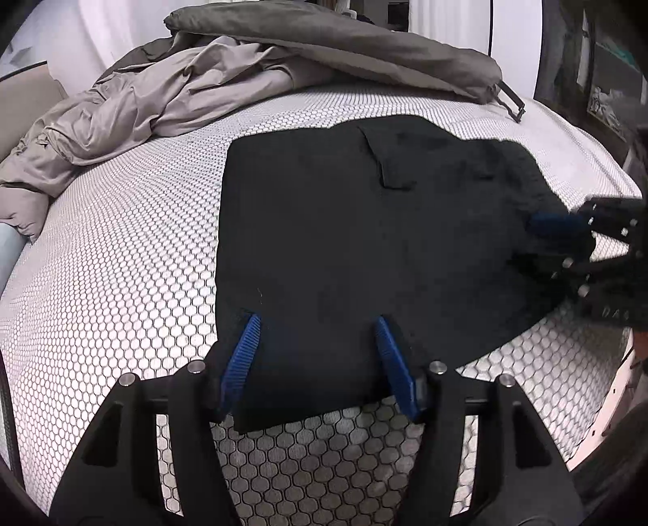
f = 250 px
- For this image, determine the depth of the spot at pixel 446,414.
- 53 mm
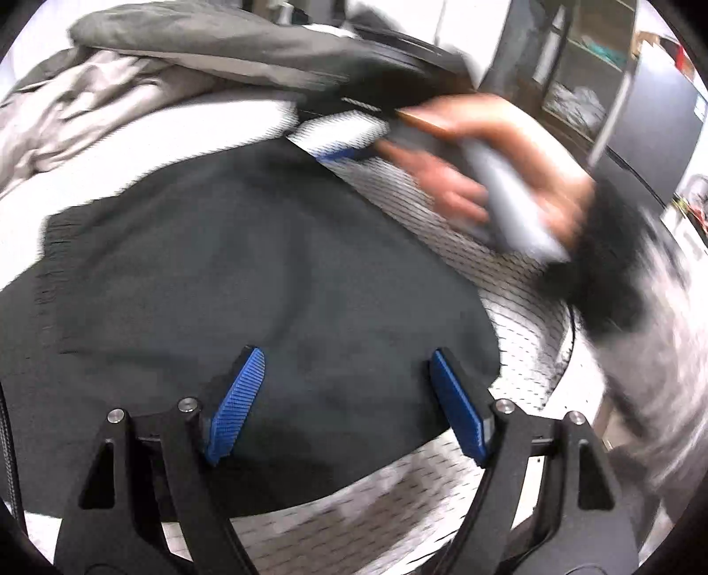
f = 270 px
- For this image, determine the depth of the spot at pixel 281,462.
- 108 mm
